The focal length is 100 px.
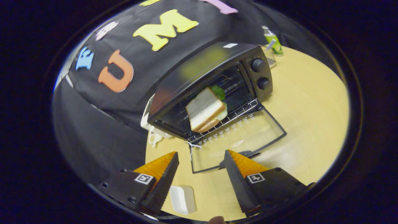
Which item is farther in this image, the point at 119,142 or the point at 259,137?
the point at 119,142

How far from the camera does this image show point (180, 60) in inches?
20.11

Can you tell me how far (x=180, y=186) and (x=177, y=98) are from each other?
328 mm

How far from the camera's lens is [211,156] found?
11.10 inches

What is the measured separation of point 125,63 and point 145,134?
734 millimetres

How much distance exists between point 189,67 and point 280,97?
31.4 centimetres

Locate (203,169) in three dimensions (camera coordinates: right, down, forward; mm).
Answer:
(6, 196, 264)

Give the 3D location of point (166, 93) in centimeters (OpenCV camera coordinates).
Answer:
(-9.2, -5.8, 24.6)

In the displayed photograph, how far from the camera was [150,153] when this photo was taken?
459 millimetres

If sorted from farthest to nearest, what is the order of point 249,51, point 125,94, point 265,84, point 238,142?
1. point 125,94
2. point 238,142
3. point 265,84
4. point 249,51

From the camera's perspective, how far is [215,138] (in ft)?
1.019

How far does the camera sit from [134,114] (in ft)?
2.178

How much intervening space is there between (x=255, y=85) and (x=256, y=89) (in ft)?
0.037

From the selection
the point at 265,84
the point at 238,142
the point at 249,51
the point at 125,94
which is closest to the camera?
the point at 249,51

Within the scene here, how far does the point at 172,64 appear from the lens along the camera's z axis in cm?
51.7

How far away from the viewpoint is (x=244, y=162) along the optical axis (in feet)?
0.311

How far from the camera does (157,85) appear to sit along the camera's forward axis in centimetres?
57.8

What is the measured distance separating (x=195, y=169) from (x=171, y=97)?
25.9 cm

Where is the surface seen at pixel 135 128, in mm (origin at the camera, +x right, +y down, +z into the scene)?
(-601, 152, 746)

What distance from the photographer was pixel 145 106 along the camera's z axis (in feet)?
2.122

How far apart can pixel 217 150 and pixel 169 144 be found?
252mm

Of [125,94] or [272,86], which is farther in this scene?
[125,94]

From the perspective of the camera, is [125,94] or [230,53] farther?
[125,94]
